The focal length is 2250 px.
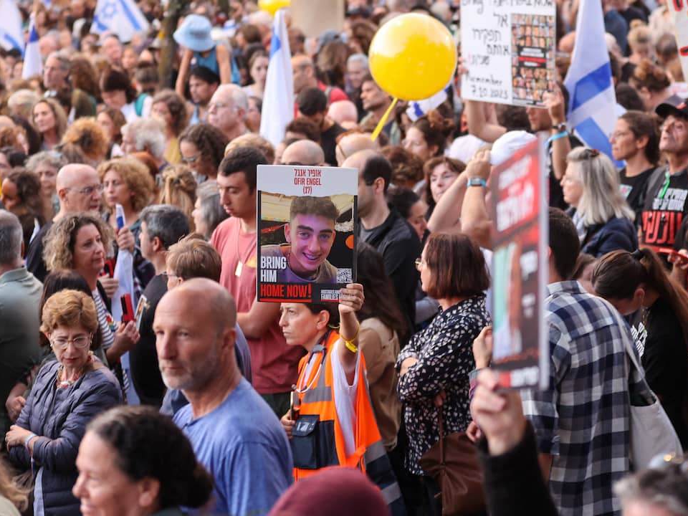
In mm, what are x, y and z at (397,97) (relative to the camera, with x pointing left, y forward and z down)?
(-422, 17745, -1271)

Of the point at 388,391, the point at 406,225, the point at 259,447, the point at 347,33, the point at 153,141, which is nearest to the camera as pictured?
the point at 259,447

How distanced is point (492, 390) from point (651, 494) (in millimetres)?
647

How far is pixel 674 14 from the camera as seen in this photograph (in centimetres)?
1565

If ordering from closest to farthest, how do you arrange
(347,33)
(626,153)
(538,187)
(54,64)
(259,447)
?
(538,187) < (259,447) < (626,153) < (54,64) < (347,33)

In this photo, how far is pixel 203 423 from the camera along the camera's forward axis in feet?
23.3

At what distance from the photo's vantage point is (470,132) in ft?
61.6

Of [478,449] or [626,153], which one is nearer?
[478,449]

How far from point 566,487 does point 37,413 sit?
2765mm

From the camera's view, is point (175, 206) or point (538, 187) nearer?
point (538, 187)

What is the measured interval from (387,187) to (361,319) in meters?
2.99

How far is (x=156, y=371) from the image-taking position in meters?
12.5

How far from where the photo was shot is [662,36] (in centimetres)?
2573

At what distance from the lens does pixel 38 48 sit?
3231 cm

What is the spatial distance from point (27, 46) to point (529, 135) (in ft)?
61.3

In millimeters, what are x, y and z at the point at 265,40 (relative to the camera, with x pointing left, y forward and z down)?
(1154, 33092, -3200)

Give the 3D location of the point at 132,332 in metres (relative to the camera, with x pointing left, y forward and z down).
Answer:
(1.15, 12.31, 0.41)

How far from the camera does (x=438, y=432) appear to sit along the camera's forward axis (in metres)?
10.5

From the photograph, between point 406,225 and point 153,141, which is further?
point 153,141

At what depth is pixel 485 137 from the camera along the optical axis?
18512mm

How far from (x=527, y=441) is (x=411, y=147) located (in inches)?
547

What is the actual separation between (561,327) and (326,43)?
21491 millimetres

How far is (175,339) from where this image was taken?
723cm
